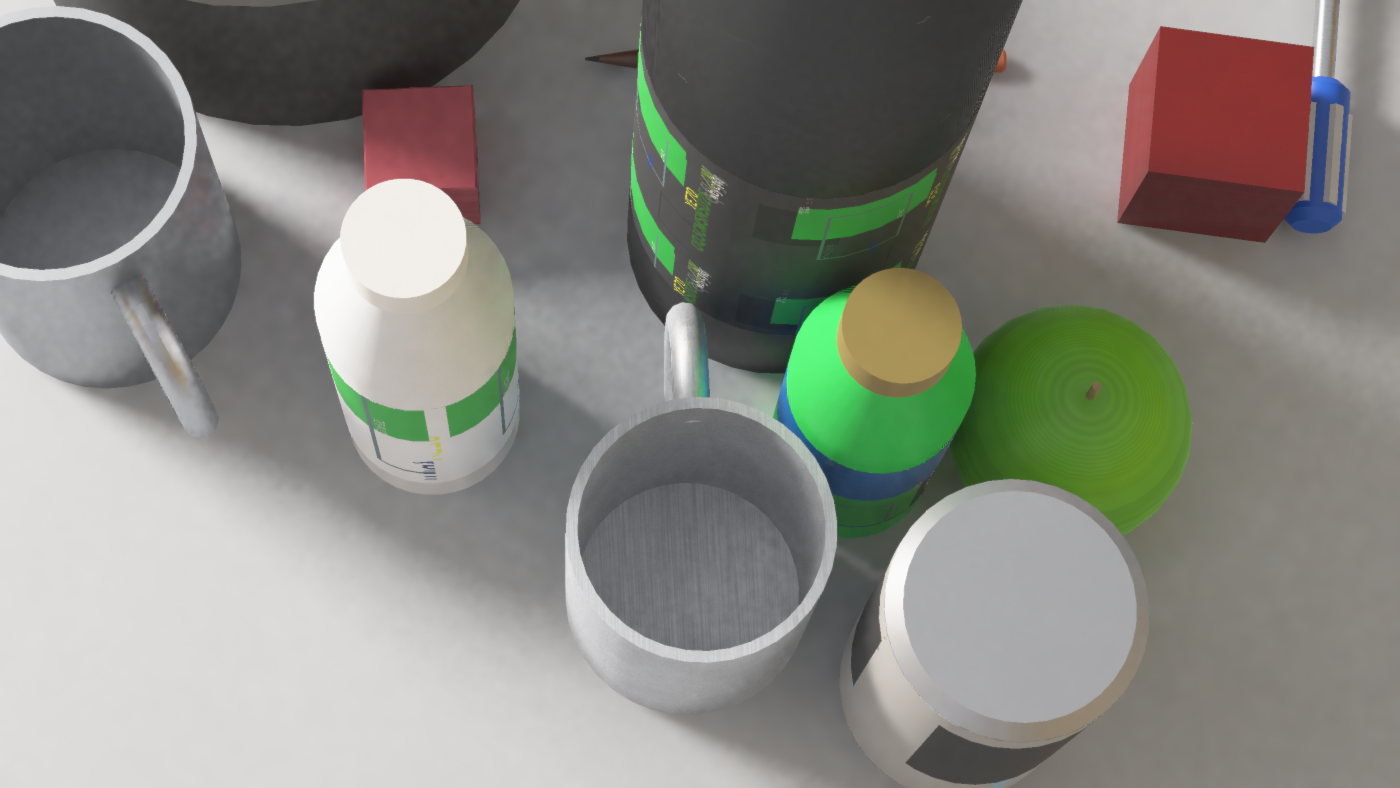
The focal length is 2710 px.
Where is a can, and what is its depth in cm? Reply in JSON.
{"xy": [993, 637], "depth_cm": 66.4}
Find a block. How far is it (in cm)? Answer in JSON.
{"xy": [1216, 134], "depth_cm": 78.5}
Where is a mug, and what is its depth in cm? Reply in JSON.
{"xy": [695, 542], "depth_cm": 78.8}
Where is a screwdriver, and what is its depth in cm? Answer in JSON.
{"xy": [1325, 133], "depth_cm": 81.6}
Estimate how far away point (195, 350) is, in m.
0.796
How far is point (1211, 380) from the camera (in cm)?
81.3
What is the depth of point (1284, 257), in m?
0.825
